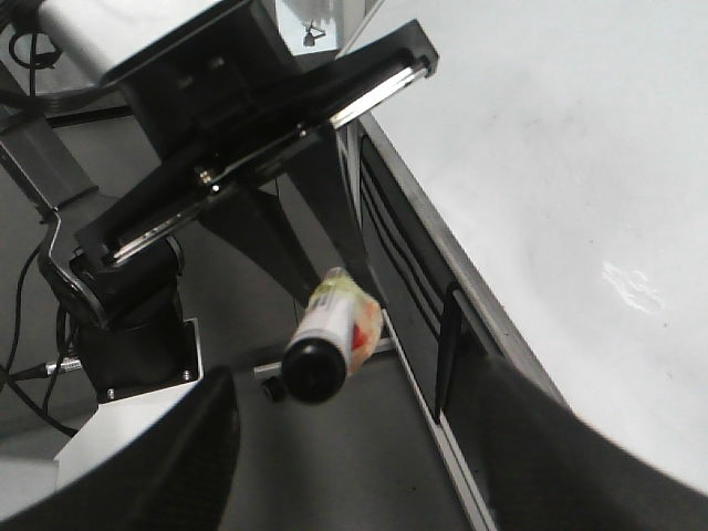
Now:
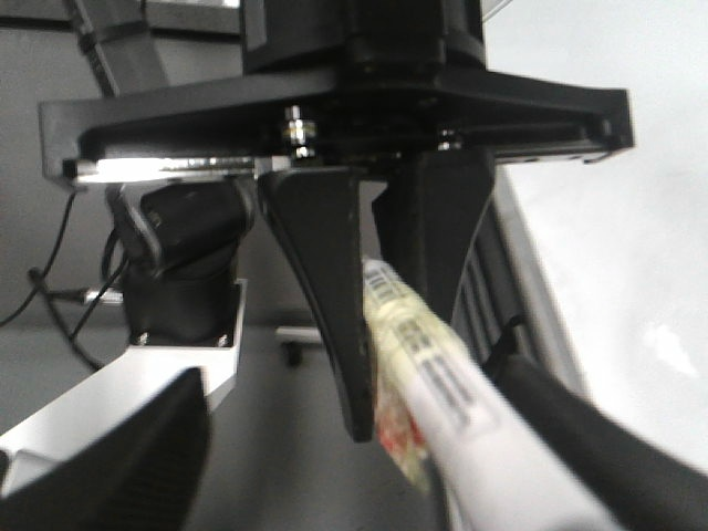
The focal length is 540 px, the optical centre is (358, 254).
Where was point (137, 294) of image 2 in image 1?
[94, 352]
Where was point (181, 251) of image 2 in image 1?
[121, 298]
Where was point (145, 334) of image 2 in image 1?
[110, 390]
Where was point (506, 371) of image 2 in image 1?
on the gripper
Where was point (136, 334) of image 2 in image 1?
[103, 391]
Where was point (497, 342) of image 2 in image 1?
[443, 312]
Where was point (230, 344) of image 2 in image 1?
[196, 377]
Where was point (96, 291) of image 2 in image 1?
[54, 363]
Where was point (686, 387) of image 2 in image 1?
[580, 290]
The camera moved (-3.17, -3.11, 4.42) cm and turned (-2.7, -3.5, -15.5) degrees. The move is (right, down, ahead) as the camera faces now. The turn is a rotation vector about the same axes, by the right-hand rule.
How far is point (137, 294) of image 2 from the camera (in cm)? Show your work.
In image 1: (94, 352)
Lens distortion: small
Without the rotation = (94, 352) rotated by (2.7, 3.5, 15.5) degrees = (122, 257)
Disparity in y = 257 - 294 = -37 px
Pixels from centre = 257 - 254 = 3 px
Depth = (focal length * move down - pixels from centre * move ahead) / disparity = (540 * (-3.11) - 3 * 4.42) / (-37) = (-1679.4 - 13.26) / (-37) = -1692.66 / (-37) = 45.7 cm
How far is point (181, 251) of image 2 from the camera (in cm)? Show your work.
In image 1: (121, 298)
Lens distortion: small
Without the rotation = (121, 298) rotated by (2.7, 3.5, 15.5) degrees = (159, 213)
Disparity in y = 213 - 251 = -38 px
Pixels from centre = 213 - 254 = -41 px
Depth = (focal length * move down - pixels from centre * move ahead) / disparity = (540 * (-3.11) - (-41) * 4.42) / (-38) = (-1679.4 - (-181.22)) / (-38) = -1498.18 / (-38) = 39.4 cm
